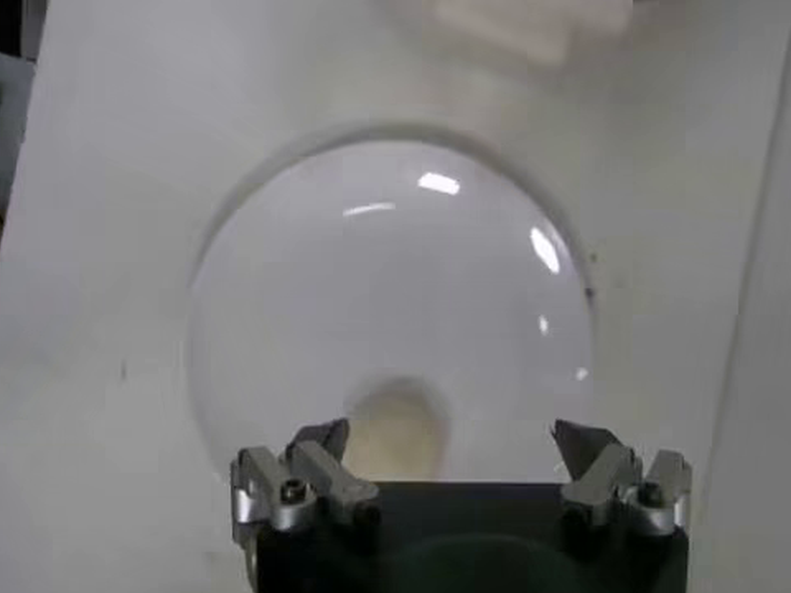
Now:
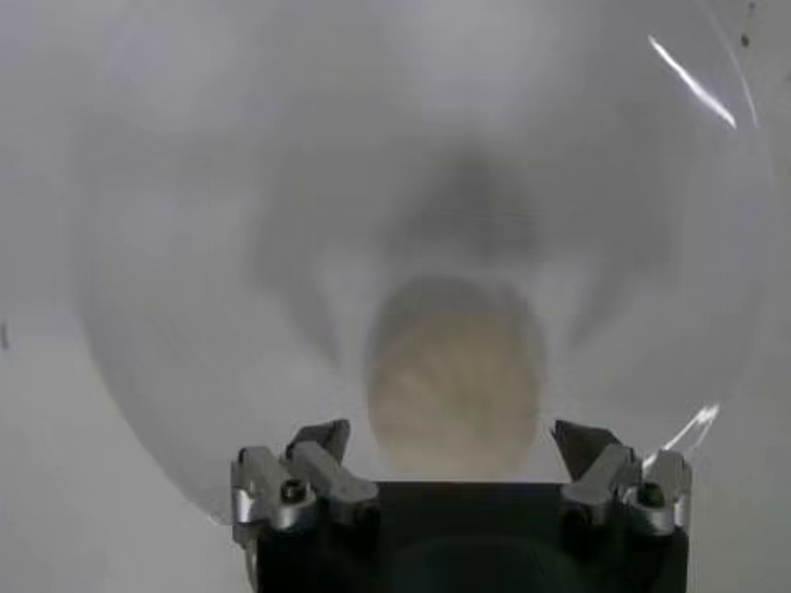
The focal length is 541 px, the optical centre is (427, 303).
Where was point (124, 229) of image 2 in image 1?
[208, 321]
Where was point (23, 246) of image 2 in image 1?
[142, 320]
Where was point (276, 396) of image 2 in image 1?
[280, 432]
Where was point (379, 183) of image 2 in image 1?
[364, 314]
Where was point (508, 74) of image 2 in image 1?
[450, 262]
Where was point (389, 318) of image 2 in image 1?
[357, 395]
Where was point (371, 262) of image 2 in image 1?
[352, 360]
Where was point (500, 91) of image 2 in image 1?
[443, 271]
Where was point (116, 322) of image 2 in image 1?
[191, 374]
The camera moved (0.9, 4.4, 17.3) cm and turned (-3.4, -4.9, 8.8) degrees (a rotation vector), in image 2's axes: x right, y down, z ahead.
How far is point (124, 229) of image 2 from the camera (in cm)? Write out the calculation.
Same point in image 1: (208, 321)
Lens distortion: small
With the camera's turn undone = (208, 321) rotated by (3.4, 4.9, -8.8) degrees = (263, 318)
Disparity in x = 263 − 124 = 139 px
Pixels from centre = 263 − 427 = -164 px
Depth = (focal length × move right − pixels from centre × move ahead) ÷ disparity = (541 × 0.9 − (-164) × 17.3) ÷ 139 = (486.9 − (-2837.2)) ÷ 139 = 3324.1 ÷ 139 = 23.9 cm
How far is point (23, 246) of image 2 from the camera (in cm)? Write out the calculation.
Same point in image 1: (142, 320)
Lens distortion: small
With the camera's turn undone = (142, 320) rotated by (3.4, 4.9, -8.8) degrees = (202, 326)
Disparity in x = 202 − 23 = 179 px
Pixels from centre = 202 − 427 = -225 px
Depth = (focal length × move right − pixels from centre × move ahead) ÷ disparity = (541 × 0.9 − (-225) × 17.3) ÷ 179 = (486.9 − (-3892.5)) ÷ 179 = 4379.4 ÷ 179 = 24.5 cm
